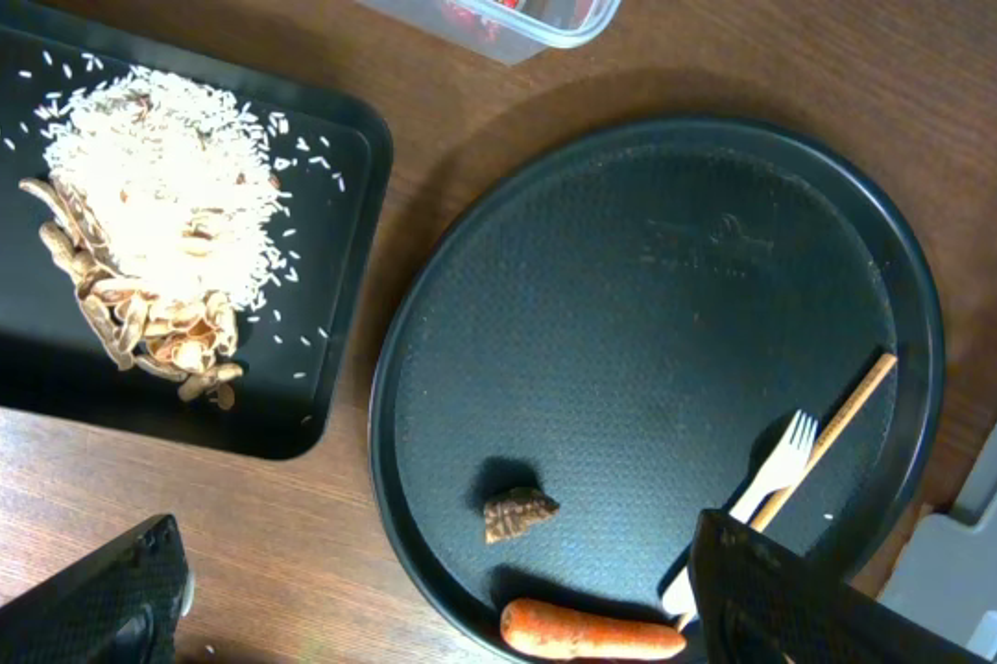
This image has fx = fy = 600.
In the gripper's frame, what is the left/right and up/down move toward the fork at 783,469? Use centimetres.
right by 22.6cm, then down by 18.2cm
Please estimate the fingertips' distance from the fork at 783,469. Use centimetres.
37.9cm
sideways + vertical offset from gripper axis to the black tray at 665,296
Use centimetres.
right by 13.5cm, then down by 6.7cm
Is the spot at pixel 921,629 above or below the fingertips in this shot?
below
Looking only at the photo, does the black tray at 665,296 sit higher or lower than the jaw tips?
higher
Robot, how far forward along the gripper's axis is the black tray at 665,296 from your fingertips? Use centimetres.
26.5cm
